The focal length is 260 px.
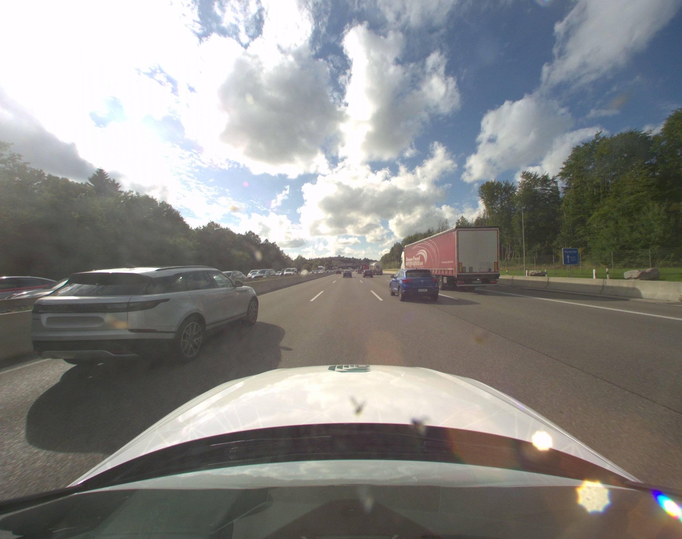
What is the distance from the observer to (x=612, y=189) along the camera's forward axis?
1671 inches

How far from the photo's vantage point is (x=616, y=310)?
8448 mm

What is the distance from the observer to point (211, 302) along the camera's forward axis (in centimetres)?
510

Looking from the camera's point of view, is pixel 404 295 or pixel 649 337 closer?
pixel 649 337

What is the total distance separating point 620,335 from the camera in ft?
17.9

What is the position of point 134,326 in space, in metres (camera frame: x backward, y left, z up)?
(-3.22, 2.67, -0.72)

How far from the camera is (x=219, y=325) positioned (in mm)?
5401

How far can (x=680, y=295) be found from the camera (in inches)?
389

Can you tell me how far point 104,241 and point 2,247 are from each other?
11719mm

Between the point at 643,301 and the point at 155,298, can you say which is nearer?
the point at 155,298

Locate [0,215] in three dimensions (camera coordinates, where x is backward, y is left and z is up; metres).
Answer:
(-30.09, 40.69, 6.07)

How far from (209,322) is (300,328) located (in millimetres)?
2363

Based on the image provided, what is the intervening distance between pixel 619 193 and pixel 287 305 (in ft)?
190

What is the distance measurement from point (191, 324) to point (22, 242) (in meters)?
40.2

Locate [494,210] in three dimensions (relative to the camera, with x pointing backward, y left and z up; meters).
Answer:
(-74.89, -43.53, 16.76)

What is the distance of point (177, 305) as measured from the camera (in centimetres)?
406

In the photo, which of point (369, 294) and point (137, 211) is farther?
point (137, 211)

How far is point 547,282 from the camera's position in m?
16.6

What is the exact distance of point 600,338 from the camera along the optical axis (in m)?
5.32

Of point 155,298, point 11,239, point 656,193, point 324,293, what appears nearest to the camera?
point 155,298

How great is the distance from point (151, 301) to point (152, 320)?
26 cm

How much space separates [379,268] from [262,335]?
61706 mm

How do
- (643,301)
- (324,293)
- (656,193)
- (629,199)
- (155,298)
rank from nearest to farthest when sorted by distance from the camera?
(155,298)
(643,301)
(324,293)
(629,199)
(656,193)
